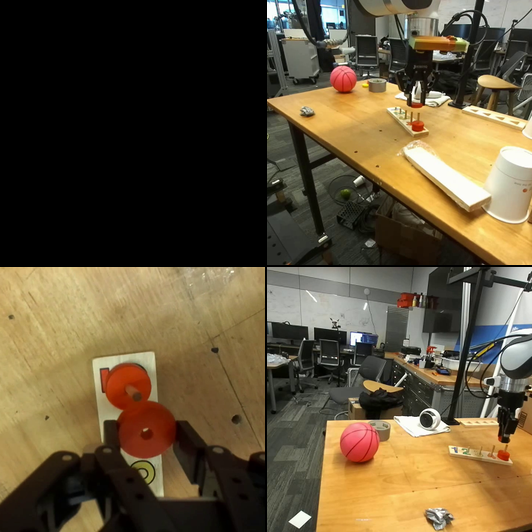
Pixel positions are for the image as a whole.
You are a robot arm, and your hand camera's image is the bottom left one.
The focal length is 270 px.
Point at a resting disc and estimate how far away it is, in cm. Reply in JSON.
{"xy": [119, 381], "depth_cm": 22.4}
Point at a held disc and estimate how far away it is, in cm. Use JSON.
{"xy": [150, 447], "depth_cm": 16.6}
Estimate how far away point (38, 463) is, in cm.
26.0
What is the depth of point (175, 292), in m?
0.227
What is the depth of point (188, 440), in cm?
14.2
